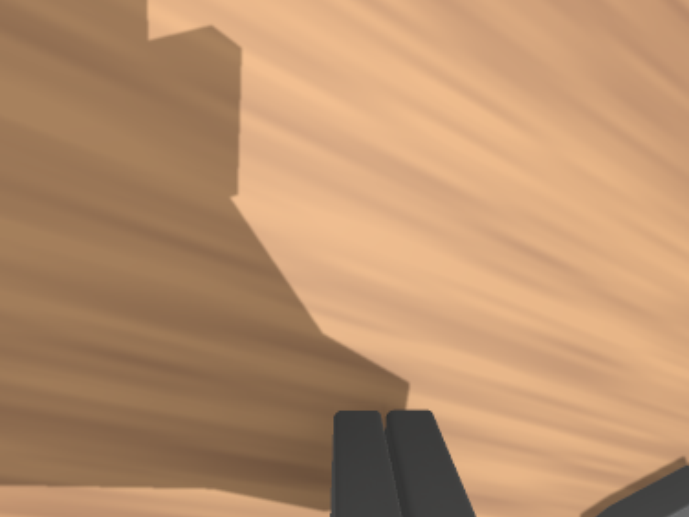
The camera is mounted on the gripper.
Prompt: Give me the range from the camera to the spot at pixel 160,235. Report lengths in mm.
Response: 79 mm

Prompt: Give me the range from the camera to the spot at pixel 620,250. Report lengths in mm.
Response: 115 mm

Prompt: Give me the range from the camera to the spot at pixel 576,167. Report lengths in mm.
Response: 102 mm

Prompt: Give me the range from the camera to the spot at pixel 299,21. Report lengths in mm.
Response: 73 mm

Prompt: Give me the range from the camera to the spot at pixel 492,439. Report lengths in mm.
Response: 125 mm

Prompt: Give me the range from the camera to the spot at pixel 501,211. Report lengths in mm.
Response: 100 mm

